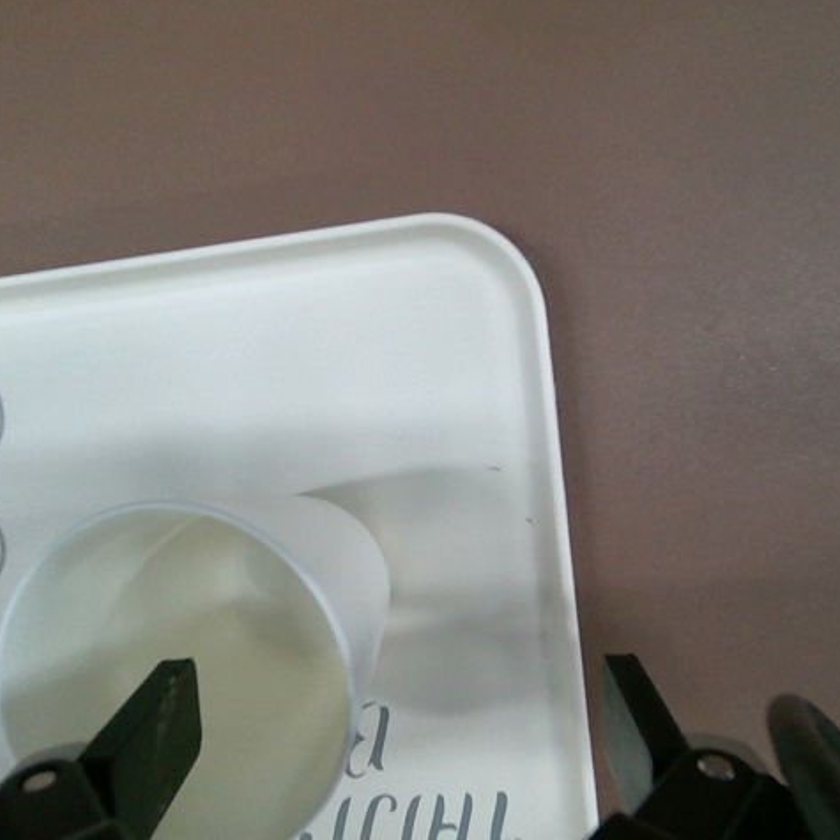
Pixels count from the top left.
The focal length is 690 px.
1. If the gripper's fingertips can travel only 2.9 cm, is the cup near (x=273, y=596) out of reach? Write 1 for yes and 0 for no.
1
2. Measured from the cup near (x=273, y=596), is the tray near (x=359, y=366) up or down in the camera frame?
up
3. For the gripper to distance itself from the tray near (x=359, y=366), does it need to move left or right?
right
